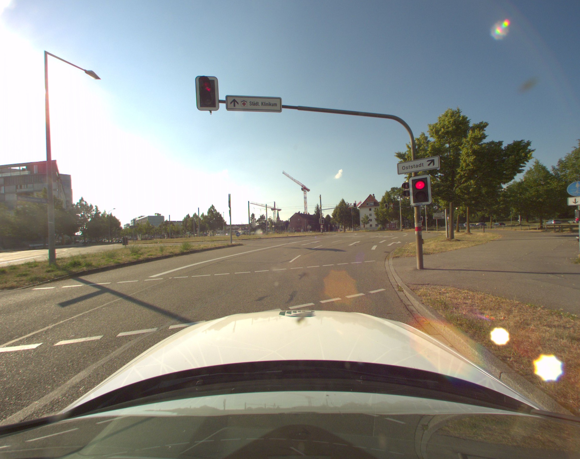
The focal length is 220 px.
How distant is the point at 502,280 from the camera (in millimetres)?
5430

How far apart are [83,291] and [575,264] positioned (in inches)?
552

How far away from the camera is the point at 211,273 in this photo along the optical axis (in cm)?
782

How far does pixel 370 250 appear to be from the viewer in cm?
1419

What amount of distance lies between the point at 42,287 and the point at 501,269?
13.7 meters

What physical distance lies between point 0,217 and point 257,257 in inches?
2323

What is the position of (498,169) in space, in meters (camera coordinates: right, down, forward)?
(12.61, -3.54, 13.36)

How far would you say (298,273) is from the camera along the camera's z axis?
7.68m

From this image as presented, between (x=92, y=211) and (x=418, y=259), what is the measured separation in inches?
3016

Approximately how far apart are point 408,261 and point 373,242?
1168cm

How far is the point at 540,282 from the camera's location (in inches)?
198

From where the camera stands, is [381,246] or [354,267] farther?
[381,246]

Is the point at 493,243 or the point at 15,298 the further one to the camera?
the point at 493,243

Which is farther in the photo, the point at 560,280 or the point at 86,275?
the point at 86,275

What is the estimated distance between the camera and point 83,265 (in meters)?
9.35

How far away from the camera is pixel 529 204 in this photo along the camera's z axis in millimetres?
27583

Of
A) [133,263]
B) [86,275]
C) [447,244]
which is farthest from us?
[447,244]

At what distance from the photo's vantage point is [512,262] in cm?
744

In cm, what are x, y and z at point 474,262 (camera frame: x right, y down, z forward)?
(664, 124, 801)

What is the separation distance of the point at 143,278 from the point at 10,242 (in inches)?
3632

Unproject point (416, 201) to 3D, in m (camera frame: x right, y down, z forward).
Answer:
(35.32, -7.65, 62.85)

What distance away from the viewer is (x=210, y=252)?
15.6 m

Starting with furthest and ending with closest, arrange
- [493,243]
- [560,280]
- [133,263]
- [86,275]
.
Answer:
[493,243], [133,263], [86,275], [560,280]
